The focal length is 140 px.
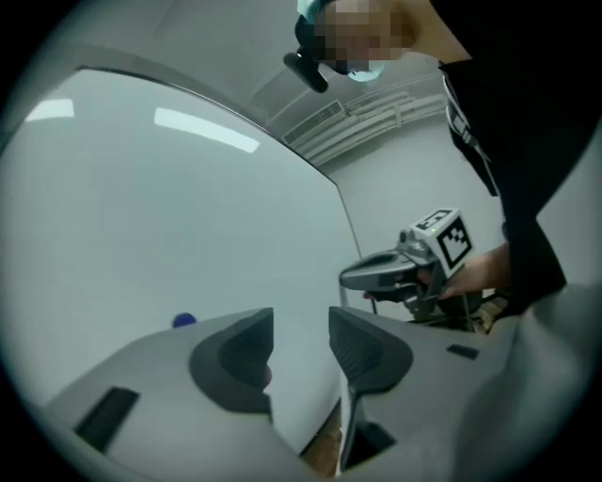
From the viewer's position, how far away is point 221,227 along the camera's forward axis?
0.200m

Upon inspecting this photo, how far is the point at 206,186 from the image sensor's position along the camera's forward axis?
0.197 metres

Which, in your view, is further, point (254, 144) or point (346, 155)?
point (346, 155)

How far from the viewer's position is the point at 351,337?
0.070m

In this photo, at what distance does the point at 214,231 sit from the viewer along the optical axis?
190mm

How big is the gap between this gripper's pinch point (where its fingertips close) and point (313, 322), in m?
0.224

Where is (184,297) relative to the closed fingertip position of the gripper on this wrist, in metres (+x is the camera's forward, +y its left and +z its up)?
(0.022, 0.146, -0.013)

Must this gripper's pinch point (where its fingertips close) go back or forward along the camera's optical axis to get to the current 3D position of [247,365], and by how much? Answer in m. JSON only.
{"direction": "back", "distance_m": 0.049}

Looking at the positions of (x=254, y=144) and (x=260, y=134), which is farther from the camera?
(x=260, y=134)

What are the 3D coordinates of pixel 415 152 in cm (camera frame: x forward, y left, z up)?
(141.8, -150.4, 118.5)

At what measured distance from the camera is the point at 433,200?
4.381 feet

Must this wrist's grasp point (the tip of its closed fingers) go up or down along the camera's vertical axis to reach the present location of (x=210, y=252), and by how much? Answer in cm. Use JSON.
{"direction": "up", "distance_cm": 3.6}

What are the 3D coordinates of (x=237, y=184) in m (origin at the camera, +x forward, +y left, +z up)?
(0.250, 0.126, 0.107)

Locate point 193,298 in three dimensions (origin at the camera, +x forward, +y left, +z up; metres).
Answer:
(0.139, 0.131, -0.070)

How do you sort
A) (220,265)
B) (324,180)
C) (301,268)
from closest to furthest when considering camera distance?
(220,265)
(301,268)
(324,180)

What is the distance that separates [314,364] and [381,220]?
73.19 inches

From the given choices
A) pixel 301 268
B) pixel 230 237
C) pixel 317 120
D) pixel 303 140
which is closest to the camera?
pixel 230 237

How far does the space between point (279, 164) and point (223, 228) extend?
304 millimetres

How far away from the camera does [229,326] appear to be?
2.37 inches

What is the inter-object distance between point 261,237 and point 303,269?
0.419 ft

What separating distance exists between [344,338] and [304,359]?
9.18 inches

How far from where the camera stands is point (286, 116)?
1.603 meters

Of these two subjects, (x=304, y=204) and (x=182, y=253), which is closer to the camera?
(x=182, y=253)

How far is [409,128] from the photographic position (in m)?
1.422

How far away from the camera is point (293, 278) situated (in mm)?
292

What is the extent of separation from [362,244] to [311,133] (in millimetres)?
1703

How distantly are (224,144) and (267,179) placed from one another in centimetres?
12.9
